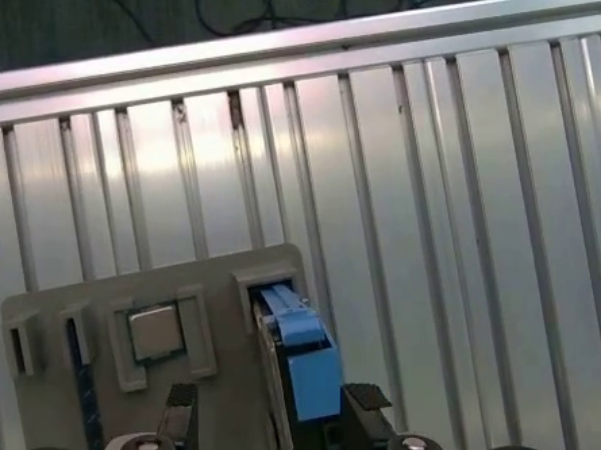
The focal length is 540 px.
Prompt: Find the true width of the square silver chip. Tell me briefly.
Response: Just about 1.2 inches.

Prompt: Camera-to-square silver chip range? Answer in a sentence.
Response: I'd say 14.0 inches.

